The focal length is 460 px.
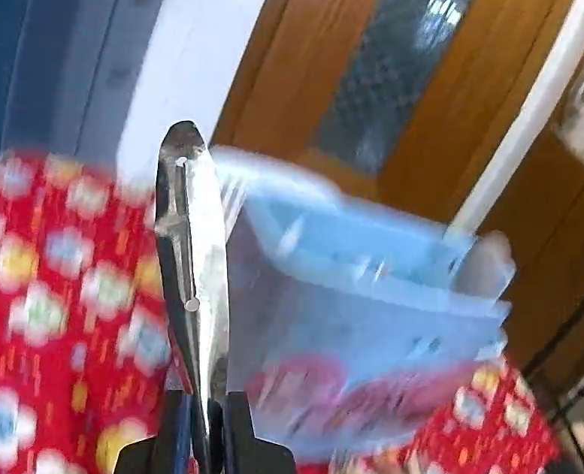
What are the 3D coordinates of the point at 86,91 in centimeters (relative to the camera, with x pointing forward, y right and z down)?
(101.1, -48.3, -36.7)

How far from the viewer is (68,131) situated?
1004mm

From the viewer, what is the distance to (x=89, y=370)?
256 millimetres

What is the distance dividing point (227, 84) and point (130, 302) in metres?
1.236

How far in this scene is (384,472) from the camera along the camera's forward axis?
0.290m

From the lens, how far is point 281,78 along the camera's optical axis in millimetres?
1387

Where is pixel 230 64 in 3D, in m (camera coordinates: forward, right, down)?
(1.396, -0.178, -0.548)

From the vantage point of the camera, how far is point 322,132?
1479 mm

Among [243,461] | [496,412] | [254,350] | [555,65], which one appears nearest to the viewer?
[243,461]

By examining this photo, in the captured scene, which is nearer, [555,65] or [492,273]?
[492,273]

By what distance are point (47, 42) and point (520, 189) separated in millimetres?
1306

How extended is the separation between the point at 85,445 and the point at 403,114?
1.410 meters

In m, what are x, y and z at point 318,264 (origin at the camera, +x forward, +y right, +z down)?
(0.258, 0.015, 0.015)

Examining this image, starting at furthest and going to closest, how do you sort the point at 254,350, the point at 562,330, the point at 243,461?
the point at 562,330
the point at 254,350
the point at 243,461

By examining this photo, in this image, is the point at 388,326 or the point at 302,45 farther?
the point at 302,45

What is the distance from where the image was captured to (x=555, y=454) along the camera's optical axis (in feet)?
1.292

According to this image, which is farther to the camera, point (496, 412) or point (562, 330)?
point (562, 330)

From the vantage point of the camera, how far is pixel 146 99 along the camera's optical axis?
144.9cm

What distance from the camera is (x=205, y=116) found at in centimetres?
148.3

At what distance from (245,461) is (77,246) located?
1.001 feet

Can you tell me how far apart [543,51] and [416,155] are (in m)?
0.593

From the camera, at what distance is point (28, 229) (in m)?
0.333

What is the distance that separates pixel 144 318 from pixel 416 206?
1.389 meters
